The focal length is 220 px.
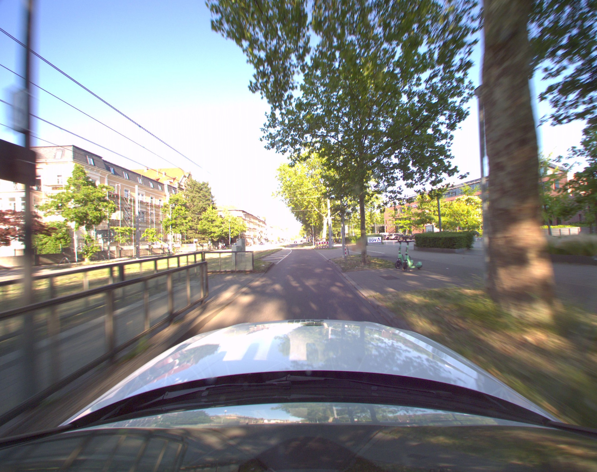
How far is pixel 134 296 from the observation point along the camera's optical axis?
10.1 feet

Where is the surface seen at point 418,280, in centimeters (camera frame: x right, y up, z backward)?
(348, -137, -672)

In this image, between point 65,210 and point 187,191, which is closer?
point 65,210

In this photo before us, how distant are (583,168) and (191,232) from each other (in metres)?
72.5

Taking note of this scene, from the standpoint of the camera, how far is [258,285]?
7.08 meters

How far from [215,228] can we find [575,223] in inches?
2933

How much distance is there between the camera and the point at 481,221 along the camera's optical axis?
3473 cm

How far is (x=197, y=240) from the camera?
6388cm

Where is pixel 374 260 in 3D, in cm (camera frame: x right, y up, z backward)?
(403, -143, -1258)

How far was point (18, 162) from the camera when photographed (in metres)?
2.06

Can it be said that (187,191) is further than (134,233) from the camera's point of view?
Yes

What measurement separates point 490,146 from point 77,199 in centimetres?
3131

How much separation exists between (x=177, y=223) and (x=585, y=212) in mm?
47187

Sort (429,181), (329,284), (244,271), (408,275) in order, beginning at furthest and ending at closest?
(429,181) → (244,271) → (408,275) → (329,284)

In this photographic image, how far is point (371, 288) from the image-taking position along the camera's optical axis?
626 centimetres

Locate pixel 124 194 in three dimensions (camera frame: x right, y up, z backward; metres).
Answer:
(-36.95, 8.15, -46.33)

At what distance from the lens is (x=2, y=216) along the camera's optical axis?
20935mm

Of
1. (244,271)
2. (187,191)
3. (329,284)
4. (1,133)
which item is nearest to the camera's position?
(1,133)

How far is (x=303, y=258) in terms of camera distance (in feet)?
53.1

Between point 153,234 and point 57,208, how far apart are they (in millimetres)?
23452

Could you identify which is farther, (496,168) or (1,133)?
(496,168)

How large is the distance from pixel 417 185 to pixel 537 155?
868cm

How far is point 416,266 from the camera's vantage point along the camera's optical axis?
8689 millimetres
